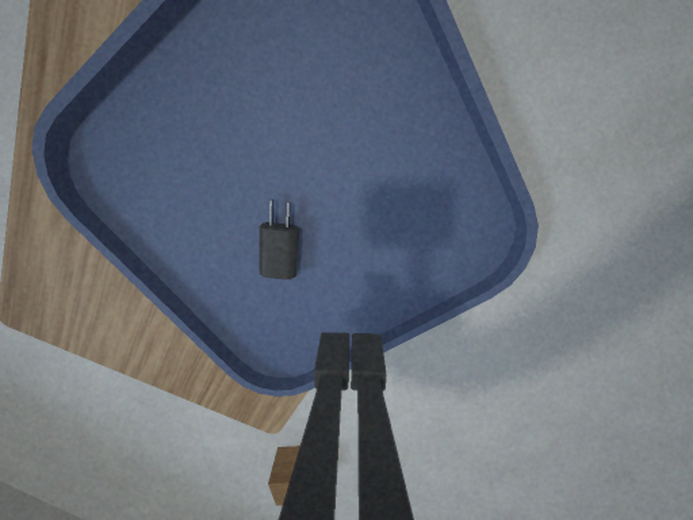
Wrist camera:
Operator: What's the left-right separation from the fingertips to the tray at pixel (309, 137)?
Robot: 3.2 centimeters to the left
Operator: For the gripper to line up with the tray, what vertical move in the tool frame is needed?
Robot: 7.3 centimeters up
Operator: the depth at the spot at pixel (544, 271)?
Robot: about 22.7 centimeters
Operator: My fingers vs the spot at pixel (72, 192): how far apart, left to right?
Robot: 21.4 centimeters to the left
Operator: In the gripper's own frame, where vertically is the cube compared with the gripper's line of pointing?
Robot: 25.3 centimeters down
